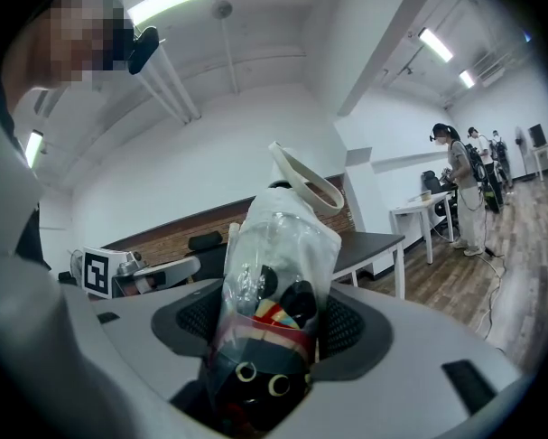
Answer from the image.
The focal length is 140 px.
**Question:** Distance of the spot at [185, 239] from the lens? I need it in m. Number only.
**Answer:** 1.59

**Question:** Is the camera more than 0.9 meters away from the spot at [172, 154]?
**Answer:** yes

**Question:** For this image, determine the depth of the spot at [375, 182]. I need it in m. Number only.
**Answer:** 1.50

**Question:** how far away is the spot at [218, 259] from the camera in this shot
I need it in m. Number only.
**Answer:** 1.37

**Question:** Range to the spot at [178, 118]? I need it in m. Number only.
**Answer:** 1.38

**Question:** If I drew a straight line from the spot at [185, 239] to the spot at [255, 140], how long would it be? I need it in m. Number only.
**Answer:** 1.56

